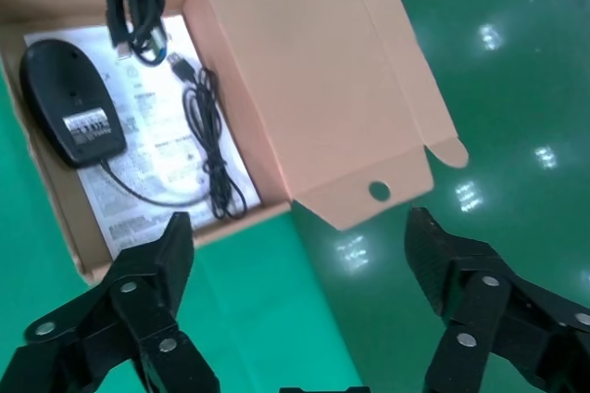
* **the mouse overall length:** 10.6cm.
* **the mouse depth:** 32.6cm.
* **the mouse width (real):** 6.2cm.
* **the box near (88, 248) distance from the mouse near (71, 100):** 12.2cm.
